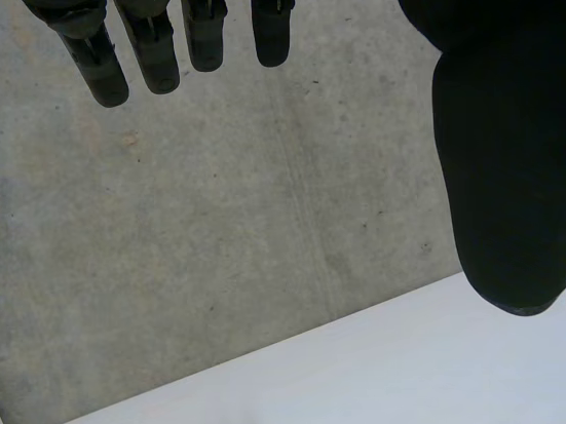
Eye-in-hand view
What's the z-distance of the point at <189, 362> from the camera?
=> Roughly 69.8 cm
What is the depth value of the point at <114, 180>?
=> Roughly 64.4 cm
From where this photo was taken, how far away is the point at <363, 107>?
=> Roughly 72.4 cm
